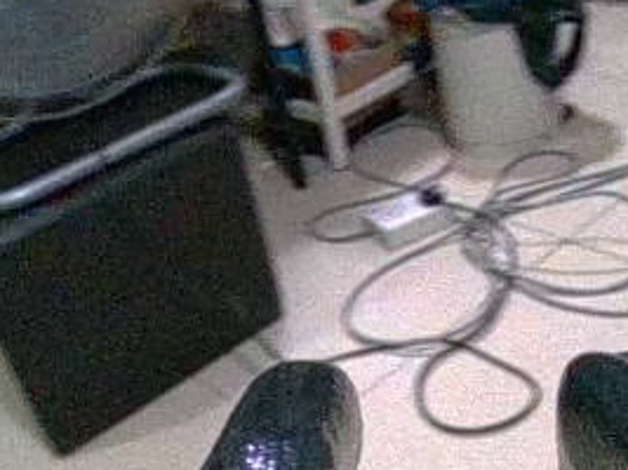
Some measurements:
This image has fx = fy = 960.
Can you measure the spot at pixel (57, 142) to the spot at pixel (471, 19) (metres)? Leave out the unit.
0.66

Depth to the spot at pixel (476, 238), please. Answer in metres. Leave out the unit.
1.40

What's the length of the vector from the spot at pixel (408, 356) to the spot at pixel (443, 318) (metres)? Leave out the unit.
0.09

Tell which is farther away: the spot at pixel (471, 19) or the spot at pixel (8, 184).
spot at pixel (471, 19)

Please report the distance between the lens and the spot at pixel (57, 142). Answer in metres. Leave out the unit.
1.18

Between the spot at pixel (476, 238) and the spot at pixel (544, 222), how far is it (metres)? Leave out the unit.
0.10

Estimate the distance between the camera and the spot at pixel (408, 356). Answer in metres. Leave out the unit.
1.21

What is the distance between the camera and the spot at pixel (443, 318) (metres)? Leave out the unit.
1.26

